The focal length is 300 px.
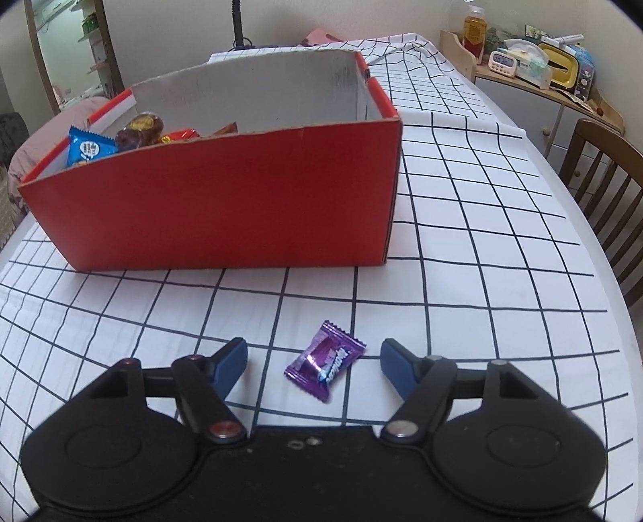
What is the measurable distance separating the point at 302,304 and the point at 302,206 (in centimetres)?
6.4

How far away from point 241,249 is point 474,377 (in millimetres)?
156

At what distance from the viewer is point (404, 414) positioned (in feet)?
0.20

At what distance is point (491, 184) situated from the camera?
26.5 centimetres

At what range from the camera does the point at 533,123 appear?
0.57 meters

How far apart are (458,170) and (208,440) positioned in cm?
32.1

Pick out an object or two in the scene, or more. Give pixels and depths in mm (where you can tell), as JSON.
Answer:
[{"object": "wooden chair", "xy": [603, 188]}, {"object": "red cardboard box", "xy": [225, 217], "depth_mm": 166}, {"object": "blue packet", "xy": [88, 148], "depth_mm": 177}, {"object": "brown wrapped cake", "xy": [140, 131], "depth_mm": 184}, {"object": "cluttered shelf", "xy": [534, 60]}, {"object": "purple candy", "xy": [325, 359], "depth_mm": 156}]

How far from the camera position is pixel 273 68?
26.6 cm

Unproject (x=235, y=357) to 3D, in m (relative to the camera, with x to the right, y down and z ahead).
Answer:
(-0.033, 0.035, 0.117)

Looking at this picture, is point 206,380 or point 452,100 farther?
point 452,100

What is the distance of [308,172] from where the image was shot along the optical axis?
0.14 meters

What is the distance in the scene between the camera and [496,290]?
0.612 ft

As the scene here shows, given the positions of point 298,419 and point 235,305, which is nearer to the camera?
point 298,419

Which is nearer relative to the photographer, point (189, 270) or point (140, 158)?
point (140, 158)

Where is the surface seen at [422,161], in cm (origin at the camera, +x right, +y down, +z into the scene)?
(11.4, -11.9, 29.1)

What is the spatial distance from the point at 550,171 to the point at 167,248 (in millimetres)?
439

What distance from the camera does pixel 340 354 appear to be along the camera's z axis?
16.0 cm

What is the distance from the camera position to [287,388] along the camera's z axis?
156mm
